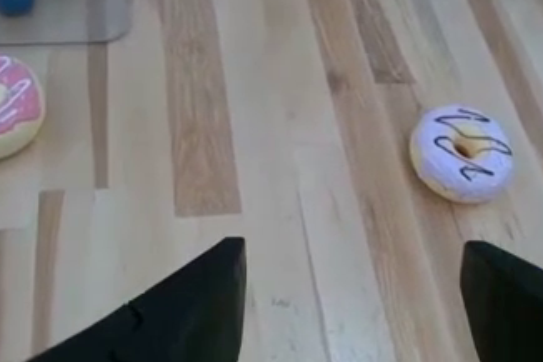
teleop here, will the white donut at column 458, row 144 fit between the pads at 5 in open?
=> Yes
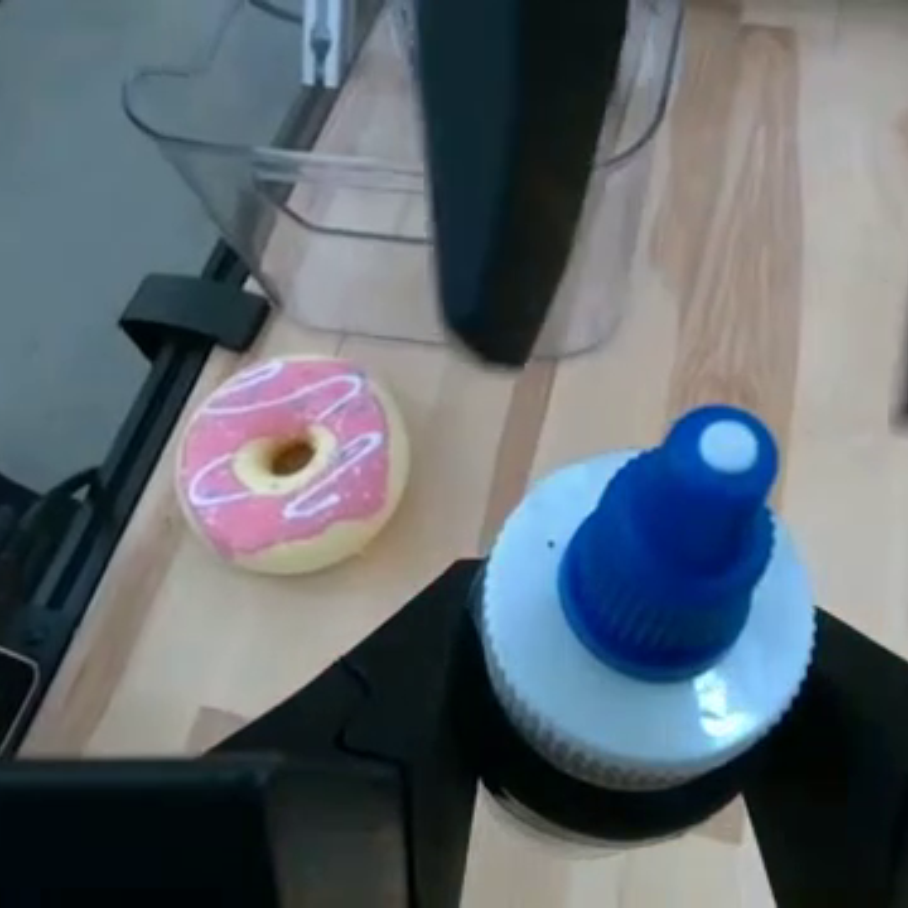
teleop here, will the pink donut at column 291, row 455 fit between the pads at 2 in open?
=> No
